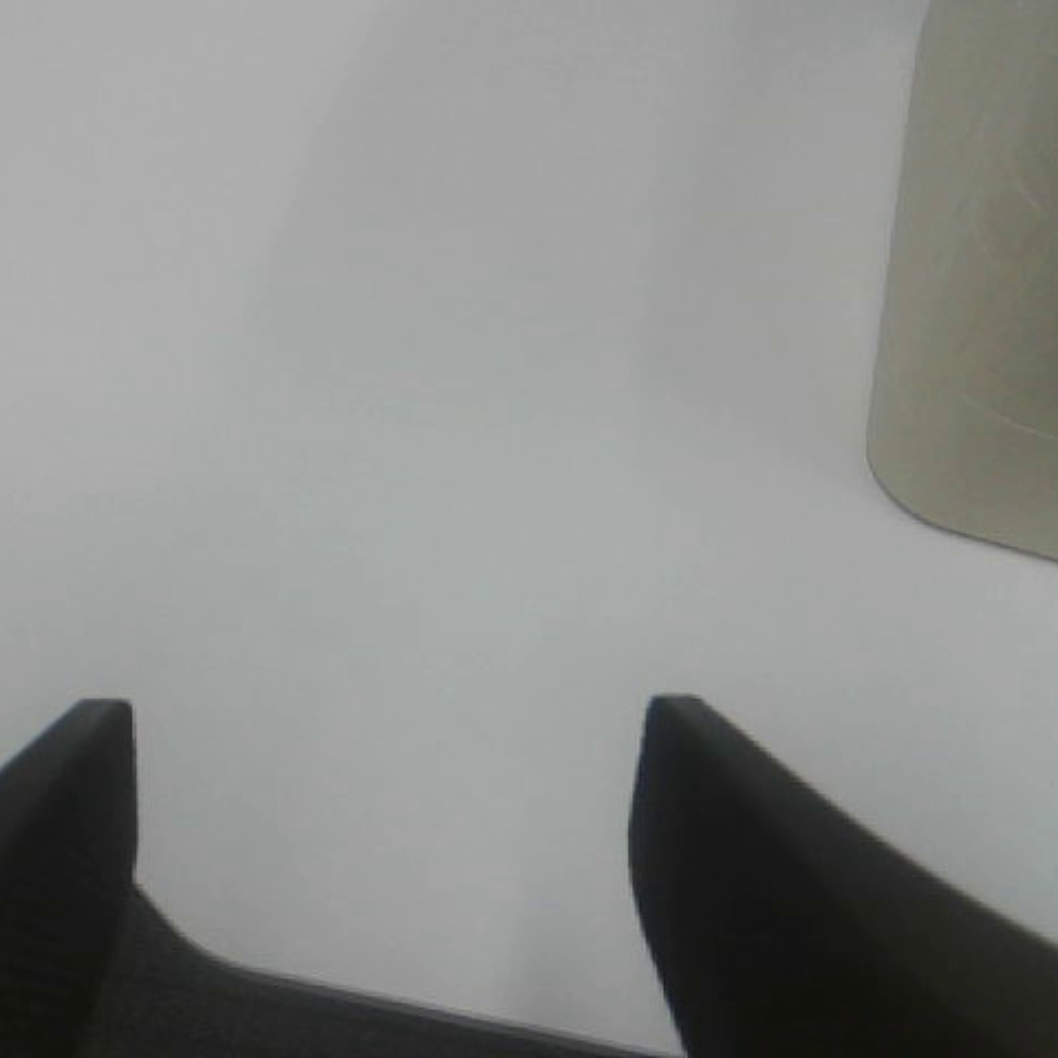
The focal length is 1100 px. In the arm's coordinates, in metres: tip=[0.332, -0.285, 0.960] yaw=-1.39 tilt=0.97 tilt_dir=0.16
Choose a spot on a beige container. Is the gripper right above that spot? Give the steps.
Beige container: at (988, 287)
Going straight down, the gripper lands: below the picture
Gap right in the picture: about 0.179 m
Gap up in the picture: about 0.184 m
Picture right, in the arm's axes = (cos(yaw), sin(yaw)) = (cos(-1.39), sin(-1.39)) = (0.180, -0.984)
Picture up, in the arm's axes = (-sin(yaw), cos(yaw)) = (0.984, 0.180)
Move = gap right * picture right + gap up * picture up = 0.179 * (0.180, -0.984) + 0.184 * (0.984, 0.180) = (0.213, -0.143) m
Goal = tip + move = (0.332, -0.285) + (0.213, -0.143) = (0.545, -0.428) m
Length of the move = sqrt(0.213^2 + (-0.143)^2) = 0.257 m
Lined up (within 0.02 m)? 0.257 >= 0.02, so no
